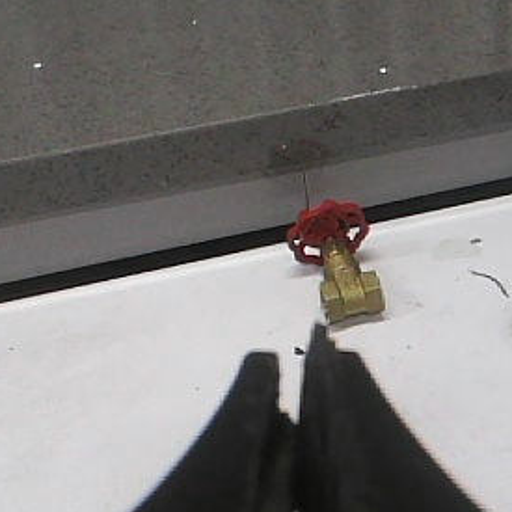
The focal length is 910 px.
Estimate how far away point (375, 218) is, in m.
0.621
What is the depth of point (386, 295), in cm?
54.6
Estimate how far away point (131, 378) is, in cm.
50.9
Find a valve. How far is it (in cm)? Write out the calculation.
Location: (328, 231)
Edges: (321, 203), (346, 317)
Apparent size = √((346 − 321)² + (317 − 203)²) = 117 px
Real size ≈ 7.2 cm
Distance = focal length × real size / apparent size = 910 × 7.2 / 117 = 56.0 cm
